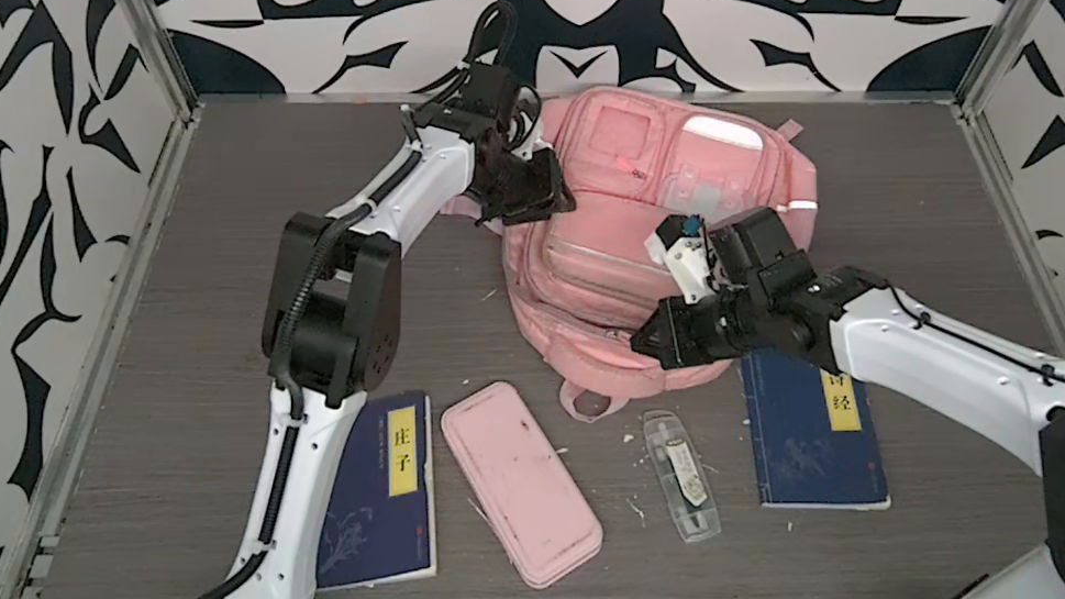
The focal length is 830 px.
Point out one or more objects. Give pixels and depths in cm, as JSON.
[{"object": "pink student backpack", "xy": [584, 287], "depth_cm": 97.8}, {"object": "clear plastic eraser case", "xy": [686, 484], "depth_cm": 86.6}, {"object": "pink pencil case", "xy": [492, 434], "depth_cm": 89.3}]
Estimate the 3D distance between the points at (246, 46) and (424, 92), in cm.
26.6
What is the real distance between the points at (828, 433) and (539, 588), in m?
0.352
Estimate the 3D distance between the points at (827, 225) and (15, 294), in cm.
95.9
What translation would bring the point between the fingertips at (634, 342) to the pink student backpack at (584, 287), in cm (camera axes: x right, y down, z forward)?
-4.8, -4.6, 9.8
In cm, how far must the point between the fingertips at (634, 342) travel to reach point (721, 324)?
14.1
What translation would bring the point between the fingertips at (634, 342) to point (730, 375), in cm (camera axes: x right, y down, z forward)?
11.9, 5.3, 8.1
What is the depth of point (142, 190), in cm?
119.3
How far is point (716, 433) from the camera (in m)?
0.916
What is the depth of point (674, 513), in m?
0.854
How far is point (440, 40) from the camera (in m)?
1.196
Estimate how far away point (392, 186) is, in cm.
70.3
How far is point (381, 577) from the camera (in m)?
0.802
